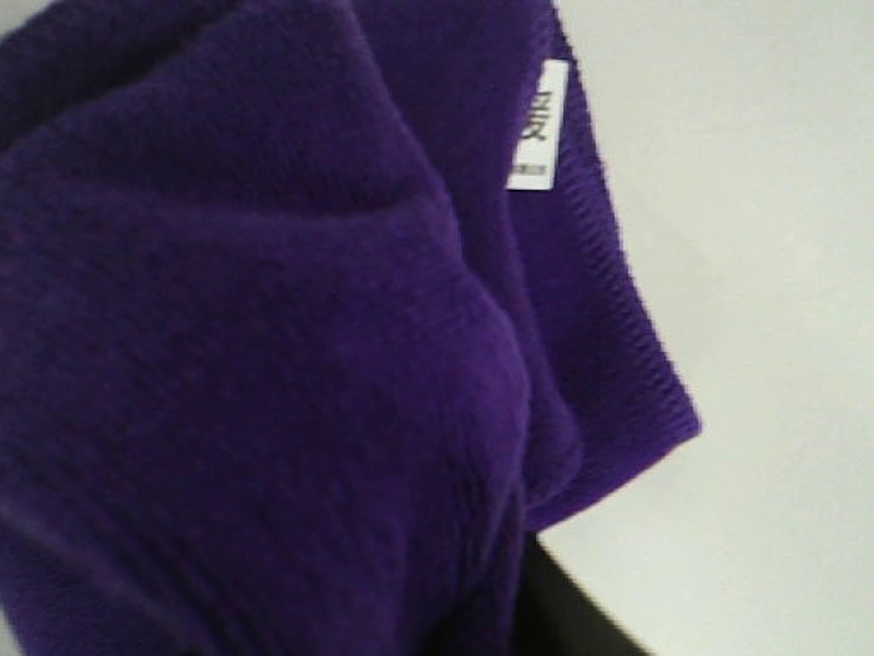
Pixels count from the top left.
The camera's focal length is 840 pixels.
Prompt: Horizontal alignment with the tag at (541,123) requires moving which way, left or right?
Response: right

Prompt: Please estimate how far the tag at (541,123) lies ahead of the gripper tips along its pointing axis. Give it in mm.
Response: 83 millimetres

